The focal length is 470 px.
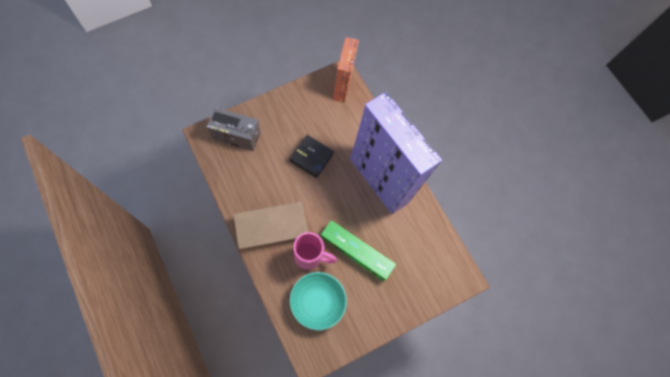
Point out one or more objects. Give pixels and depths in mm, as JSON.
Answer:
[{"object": "box", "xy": [358, 250], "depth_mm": 1135}, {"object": "mug", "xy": [310, 251], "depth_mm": 1161}]

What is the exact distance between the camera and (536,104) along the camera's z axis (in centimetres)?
209.6

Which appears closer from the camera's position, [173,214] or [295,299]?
[295,299]

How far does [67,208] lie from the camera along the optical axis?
3.256 ft

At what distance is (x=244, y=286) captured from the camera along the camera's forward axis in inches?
68.74

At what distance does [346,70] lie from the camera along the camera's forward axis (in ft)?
3.812

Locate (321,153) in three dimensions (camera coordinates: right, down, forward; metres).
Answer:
(-0.035, -0.091, 1.223)

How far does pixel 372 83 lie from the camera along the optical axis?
207.3 cm

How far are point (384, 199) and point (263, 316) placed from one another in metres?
0.795

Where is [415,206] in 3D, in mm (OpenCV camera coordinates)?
(206, 47, 1225)

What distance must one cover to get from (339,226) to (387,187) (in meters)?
0.151

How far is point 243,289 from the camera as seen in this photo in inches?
68.58

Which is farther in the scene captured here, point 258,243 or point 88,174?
point 88,174

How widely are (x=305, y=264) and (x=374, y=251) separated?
0.177 m

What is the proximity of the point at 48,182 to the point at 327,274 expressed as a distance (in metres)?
0.653

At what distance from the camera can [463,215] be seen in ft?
6.254

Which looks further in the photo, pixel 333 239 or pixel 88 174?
pixel 88 174

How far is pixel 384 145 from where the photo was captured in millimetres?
1008
